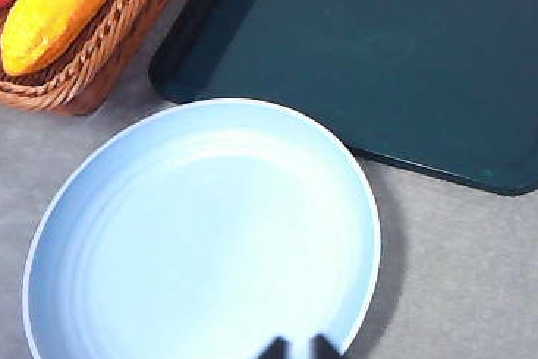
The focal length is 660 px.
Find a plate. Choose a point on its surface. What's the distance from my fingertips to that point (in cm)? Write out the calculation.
Where the fingertips would meet: at (302, 354), depth ≈ 12.3 cm
Plate: at (216, 233), depth ≈ 38.3 cm
Forward = object depth - fingertip depth = 38.3 - 12.3 = 26.0 cm
Right of the fingertips ≈ -4.8 cm
Down from the fingertips ≈ -0.8 cm
Straight-line distance = √(forward² + right² + down²) = √(26.0² + (-4.8)² + (-0.8)²) = 26.5 cm
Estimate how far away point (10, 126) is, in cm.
45.2
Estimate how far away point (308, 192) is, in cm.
38.3
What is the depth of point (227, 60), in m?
0.438
